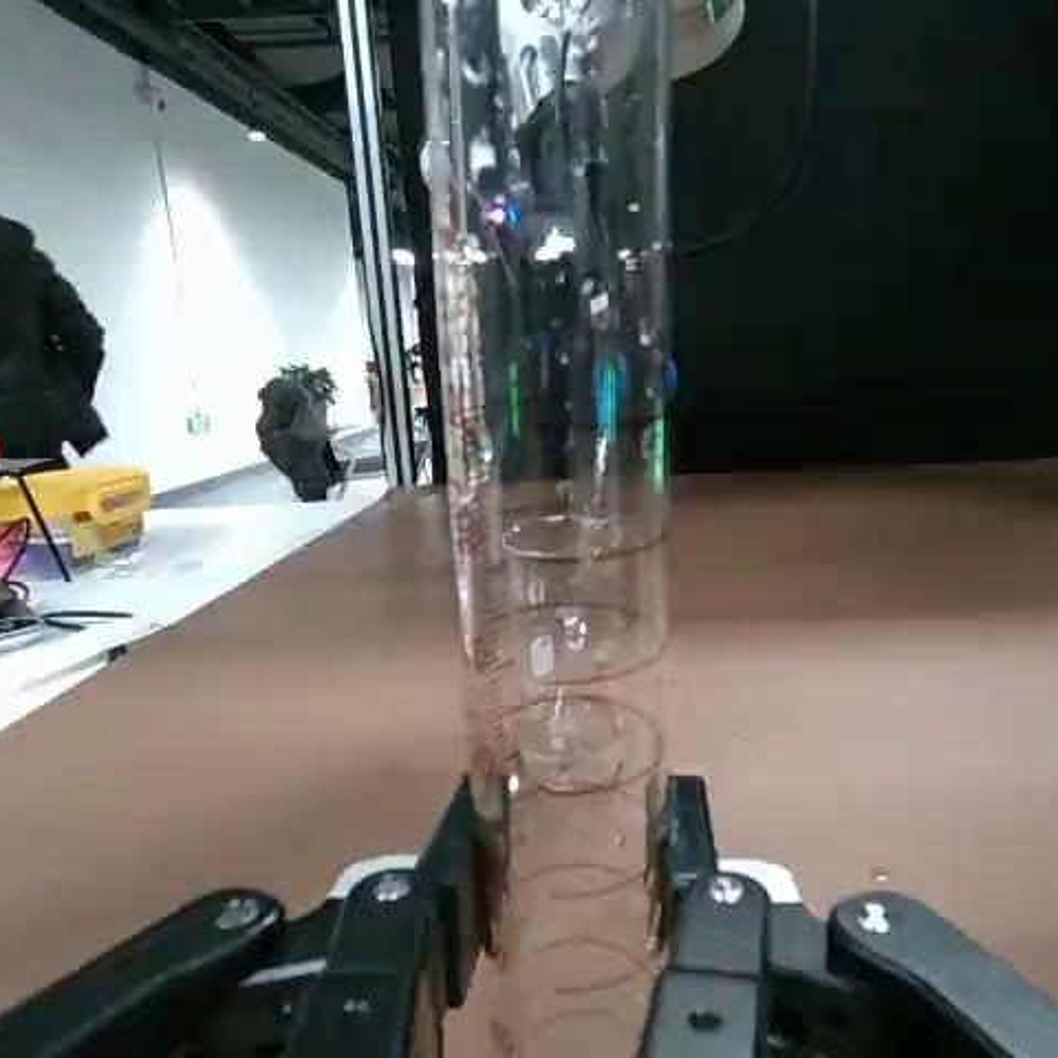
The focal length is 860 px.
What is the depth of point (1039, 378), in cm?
137.8
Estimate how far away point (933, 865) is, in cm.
34.0
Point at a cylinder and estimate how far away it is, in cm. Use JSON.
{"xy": [545, 89], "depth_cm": 10.5}
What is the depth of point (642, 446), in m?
0.117
